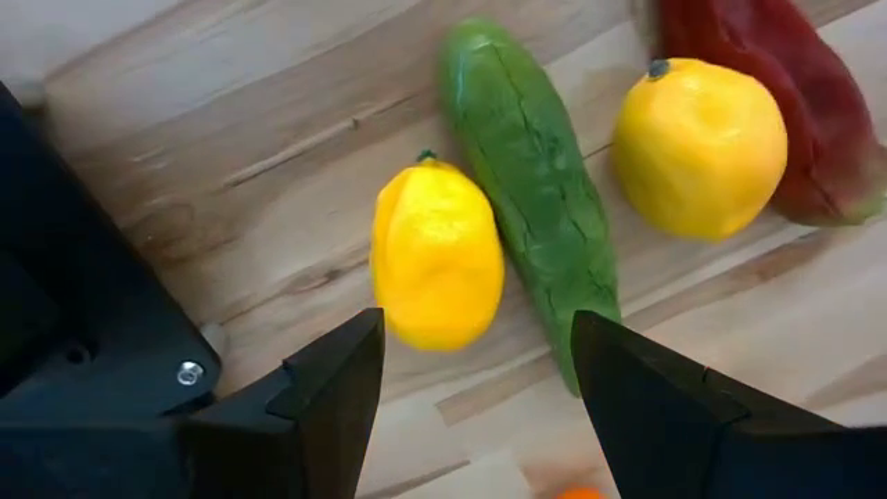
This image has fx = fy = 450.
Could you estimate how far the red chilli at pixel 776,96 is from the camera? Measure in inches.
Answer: About 5.9 in.
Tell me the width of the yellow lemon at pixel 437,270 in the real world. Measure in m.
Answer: About 0.045 m.
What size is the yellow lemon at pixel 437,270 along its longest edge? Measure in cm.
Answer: About 6.7 cm.
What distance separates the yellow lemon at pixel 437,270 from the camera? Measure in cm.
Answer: About 14.9 cm.
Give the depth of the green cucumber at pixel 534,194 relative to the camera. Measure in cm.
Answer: About 14.8 cm.
